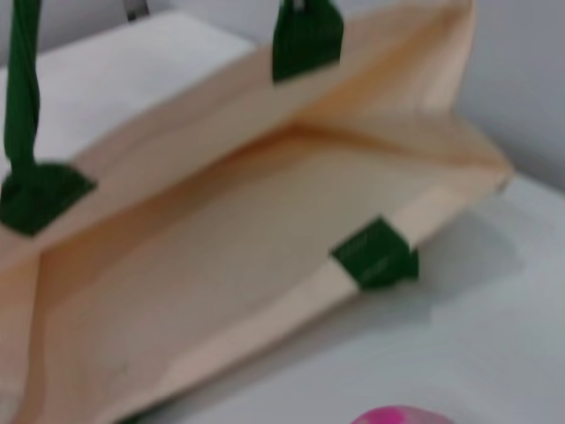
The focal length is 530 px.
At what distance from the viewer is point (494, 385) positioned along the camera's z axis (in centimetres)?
30.4

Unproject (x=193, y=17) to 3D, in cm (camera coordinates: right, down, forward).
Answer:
(-14.1, -29.1, 80.0)

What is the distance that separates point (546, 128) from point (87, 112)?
0.47 metres

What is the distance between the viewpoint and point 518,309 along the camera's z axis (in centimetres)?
34.2

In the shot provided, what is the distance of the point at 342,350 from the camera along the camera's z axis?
0.34 m

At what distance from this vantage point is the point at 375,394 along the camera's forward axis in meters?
0.31

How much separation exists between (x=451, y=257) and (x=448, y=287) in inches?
1.15

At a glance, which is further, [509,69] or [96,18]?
[96,18]

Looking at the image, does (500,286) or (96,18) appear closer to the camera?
(500,286)

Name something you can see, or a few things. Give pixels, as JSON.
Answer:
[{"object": "open bag", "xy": [247, 230]}]

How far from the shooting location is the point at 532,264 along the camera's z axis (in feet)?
1.21

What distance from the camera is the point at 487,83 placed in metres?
0.45

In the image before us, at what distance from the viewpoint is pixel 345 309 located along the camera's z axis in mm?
360

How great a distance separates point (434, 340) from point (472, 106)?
235 mm

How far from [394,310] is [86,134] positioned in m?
0.38

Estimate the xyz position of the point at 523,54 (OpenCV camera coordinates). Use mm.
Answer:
(180, -121, 412)

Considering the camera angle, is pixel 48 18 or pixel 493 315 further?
pixel 48 18

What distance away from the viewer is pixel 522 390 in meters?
0.30
